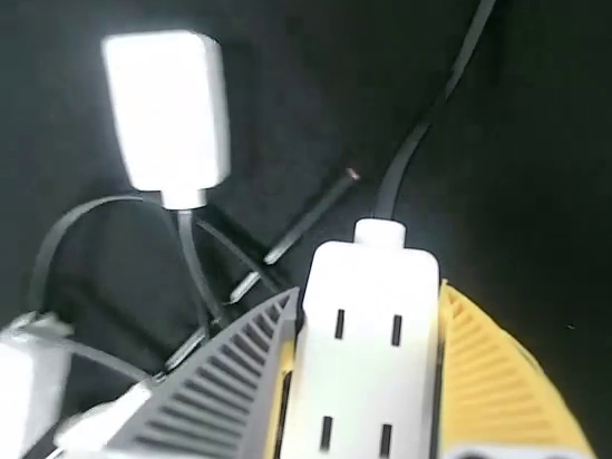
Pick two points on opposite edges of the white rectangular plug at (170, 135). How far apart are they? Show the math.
True size ≈ 5.5 cm
Endpoints: (159, 31), (179, 208)
Size in the image = √((179 - 159)² + (208 - 31)²) = 178 px
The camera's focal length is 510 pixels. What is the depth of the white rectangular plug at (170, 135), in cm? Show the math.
Depth = focal length × true size / size in the image = 510 × 5.5 / 178 = 15.8 cm
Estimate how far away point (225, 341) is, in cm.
10.6
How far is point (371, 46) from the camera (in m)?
0.16
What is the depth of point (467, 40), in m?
0.16
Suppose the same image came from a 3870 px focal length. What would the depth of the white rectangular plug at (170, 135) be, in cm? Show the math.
Depth = focal length × true size / size in the image = 3870 × 5.5 / 178 = 119.6 cm
